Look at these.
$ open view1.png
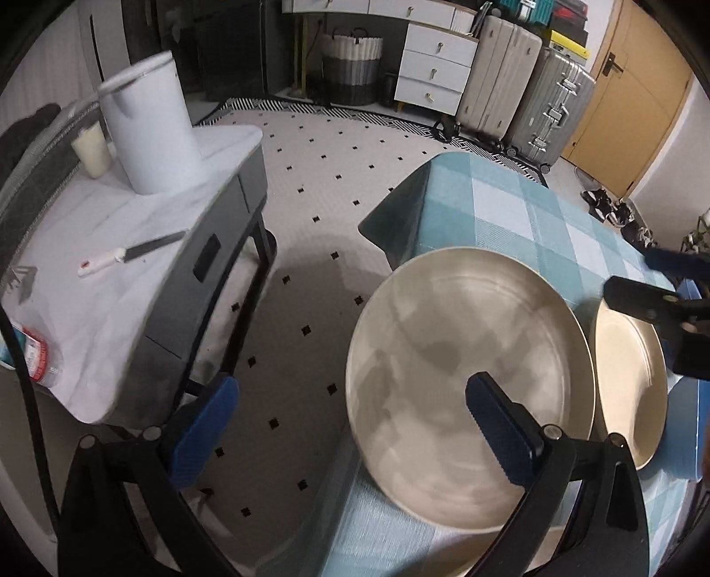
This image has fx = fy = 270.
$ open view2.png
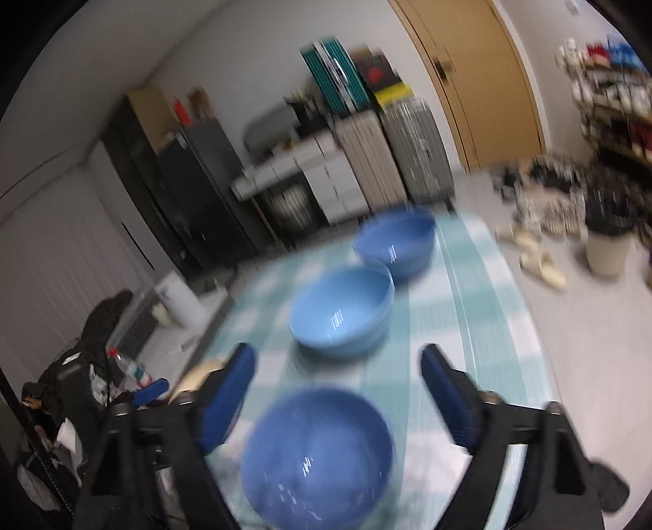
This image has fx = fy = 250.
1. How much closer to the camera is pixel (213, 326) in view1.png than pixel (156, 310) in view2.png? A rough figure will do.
41 cm.
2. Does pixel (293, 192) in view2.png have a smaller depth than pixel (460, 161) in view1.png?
No.
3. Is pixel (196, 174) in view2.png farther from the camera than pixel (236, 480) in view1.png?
Yes.
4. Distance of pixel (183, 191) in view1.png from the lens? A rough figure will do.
35 cm.
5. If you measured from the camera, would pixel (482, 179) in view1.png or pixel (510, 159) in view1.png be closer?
Pixel (482, 179) in view1.png.
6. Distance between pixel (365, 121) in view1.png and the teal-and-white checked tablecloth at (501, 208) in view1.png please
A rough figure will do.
119 cm.
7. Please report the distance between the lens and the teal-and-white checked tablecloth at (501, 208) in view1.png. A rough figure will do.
26 cm.
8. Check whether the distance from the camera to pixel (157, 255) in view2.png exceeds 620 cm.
No.
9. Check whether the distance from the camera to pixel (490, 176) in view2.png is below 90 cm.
No.
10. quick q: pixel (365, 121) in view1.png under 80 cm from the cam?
No.
